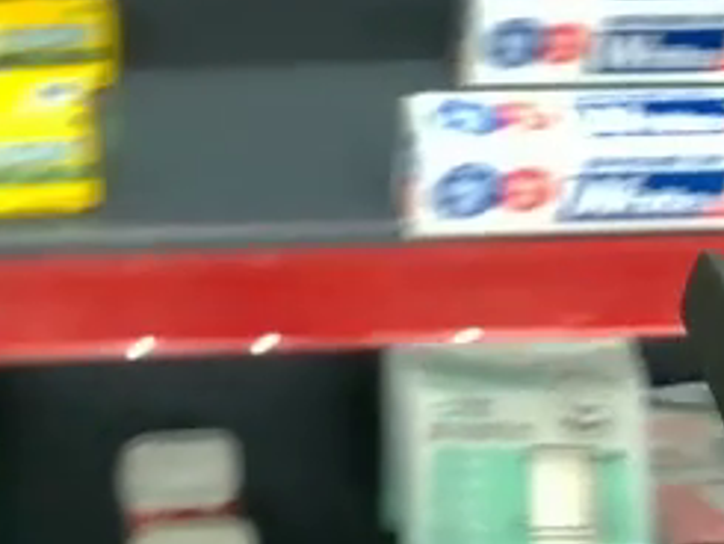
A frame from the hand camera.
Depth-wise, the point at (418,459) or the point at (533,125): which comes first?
the point at (533,125)
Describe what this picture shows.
A blurry close-up of store-style shelving with a red front edge, with yellow packages and white boxes with blue and red markings above it, and a white and green package and a pale rounded item below.
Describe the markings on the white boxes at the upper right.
They have a blue circle beside a red one, next to a blue panel with white lettering.
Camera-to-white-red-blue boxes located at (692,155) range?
around 36.2 cm
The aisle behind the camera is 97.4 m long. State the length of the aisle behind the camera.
97.4 m
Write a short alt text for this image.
Blurry view of packaged goods above and below a red shelf edge.
